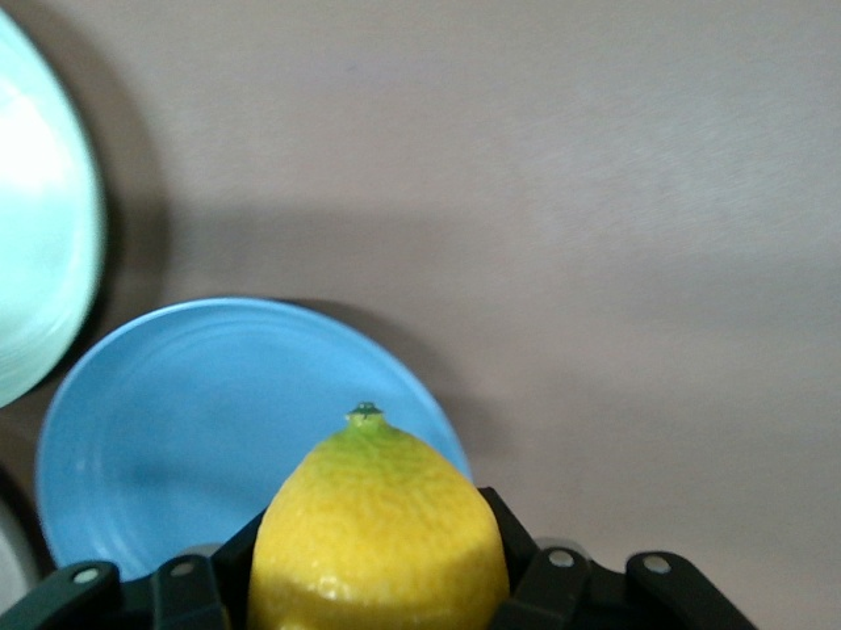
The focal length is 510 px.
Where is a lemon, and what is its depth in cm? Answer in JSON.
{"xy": [377, 537], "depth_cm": 9.6}
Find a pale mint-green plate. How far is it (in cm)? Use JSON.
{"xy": [50, 190], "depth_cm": 22.1}
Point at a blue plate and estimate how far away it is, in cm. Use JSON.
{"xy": [179, 425], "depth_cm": 24.3}
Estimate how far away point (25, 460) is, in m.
0.260
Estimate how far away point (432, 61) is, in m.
0.207
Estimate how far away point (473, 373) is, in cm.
23.4
